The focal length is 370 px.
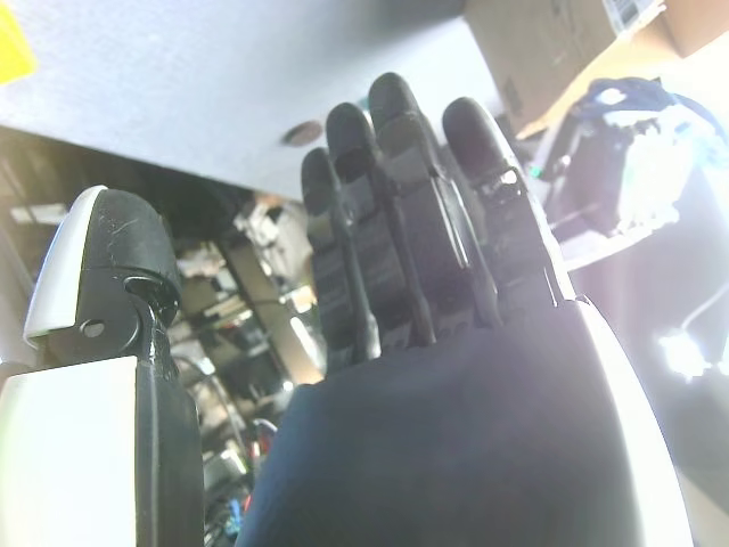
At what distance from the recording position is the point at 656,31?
0.36 metres

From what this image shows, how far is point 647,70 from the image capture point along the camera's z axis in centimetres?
36.1
